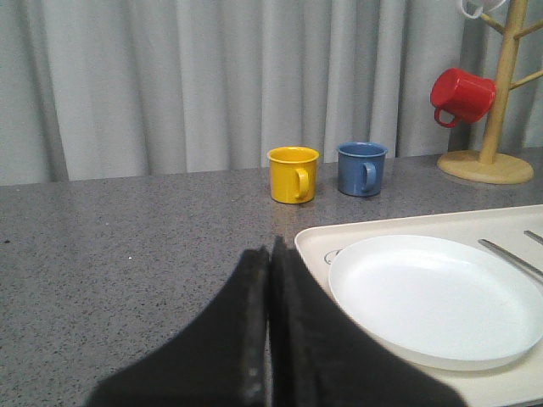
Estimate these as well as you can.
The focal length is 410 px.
Prompt: What's the as-the-crow-flies distance from the surface at (128, 230) to the surface at (341, 153) in millimeters? Number only.
Response: 332

Prompt: Are the camera and the surface at (423, 314) separated by more than 500 mm?
Response: no

Prompt: What's the range from the camera to the surface at (500, 379) in millimeters? Number only.
Response: 310

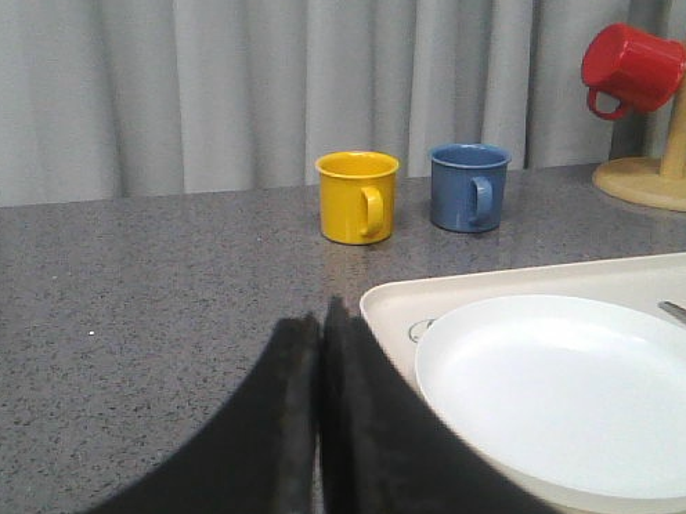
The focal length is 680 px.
Prompt: What's the as-the-crow-flies distance from the surface at (429, 429) to the surface at (634, 238) in millimeters? Number only.
Response: 621

Prompt: Are the camera and the surface at (259, 435) separated by more than 100 mm?
Response: no

Prompt: What's the range from the camera to the surface at (429, 429) in millimeters? Number only.
Response: 81

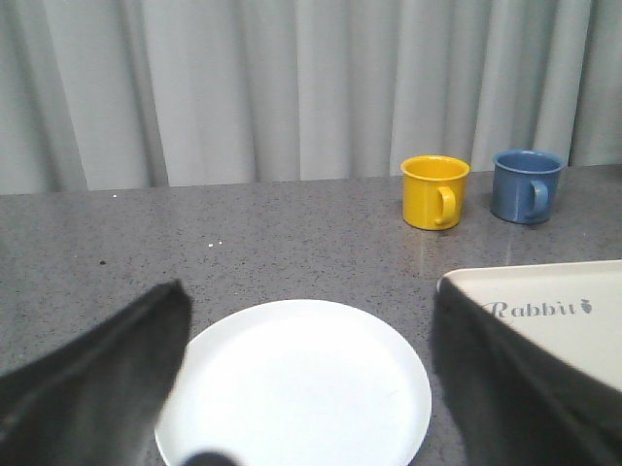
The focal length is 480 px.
Prompt: What's the as-the-crow-flies distance from the surface at (223, 120) to the surface at (143, 128) in millimeters? Number only.
Response: 123

Prompt: Are the camera and the surface at (223, 120) separated by more than 1500 mm?
Response: no

Prompt: What's the range from the camera to the surface at (381, 414) in millimeters? Number only.
Response: 332

